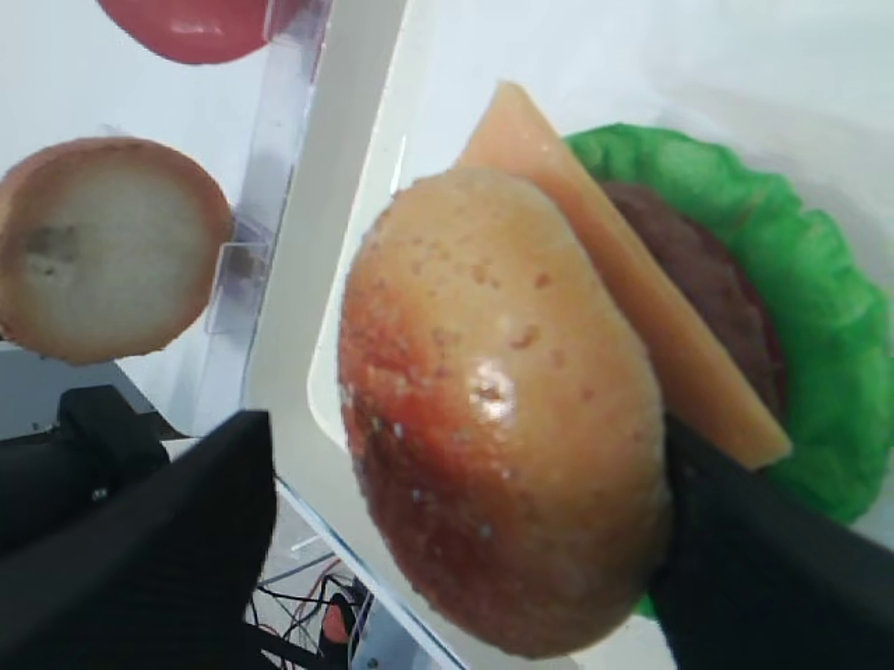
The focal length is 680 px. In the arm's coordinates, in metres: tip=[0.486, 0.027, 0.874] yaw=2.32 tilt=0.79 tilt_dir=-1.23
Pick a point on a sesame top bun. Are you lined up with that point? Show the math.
Sesame top bun: pixel (489, 404)
Going straight down, the gripper lands at: (448, 453)
Error right in the picture: about 0.024 m
Error up in the picture: about 0.016 m
Picture right, in the arm's axes = (cos(yaw), sin(yaw)) = (cos(2.32), sin(2.32)) = (-0.681, 0.732)
Picture up, in the arm's axes = (-sin(yaw), cos(yaw)) = (-0.732, -0.681)
Move = error right * picture right + error up * picture up = 0.024 * (-0.681, 0.732) + 0.016 * (-0.732, -0.681) = (-0.028, 0.007) m
New position = tip + move = (0.486, 0.027) + (-0.028, 0.007) = (0.458, 0.034) m
Distance to move = sqrt((-0.028)^2 + 0.007^2) = 0.029 m
Lined up (within 0.02 m)? 0.029 >= 0.02, so no
